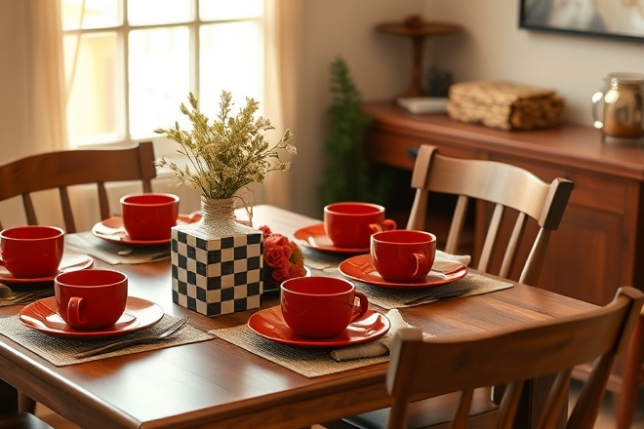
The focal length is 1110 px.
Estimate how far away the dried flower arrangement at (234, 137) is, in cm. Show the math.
Endpoints: (154, 133), (292, 133)
True size ≈ 23.9 cm
Size in the image = 292 − 154 = 138 px
Depth = focal length × true size ÷ size in the image = 1110 × 23.9 ÷ 138 = 192.2 cm
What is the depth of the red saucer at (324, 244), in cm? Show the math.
Endpoints: (295, 230), (369, 250)
True size ≈ 16.5 cm
Size in the image = √((369 − 295)² + (250 − 230)²) = 77 px
Depth = focal length × true size ÷ size in the image = 1110 × 16.5 ÷ 77 = 237.9 cm
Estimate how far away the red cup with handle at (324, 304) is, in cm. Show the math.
Endpoints: (280, 307), (368, 307)
True size ≈ 13.8 cm
Size in the image = 368 − 280 = 88 px
Depth = focal length × true size ÷ size in the image = 1110 × 13.8 ÷ 88 = 174.1 cm
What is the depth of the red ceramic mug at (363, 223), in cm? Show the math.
Endpoints: (323, 225), (397, 225)
True size ≈ 15.3 cm
Size in the image = 397 − 323 = 74 px
Depth = focal length × true size ÷ size in the image = 1110 × 15.3 ÷ 74 = 229.5 cm
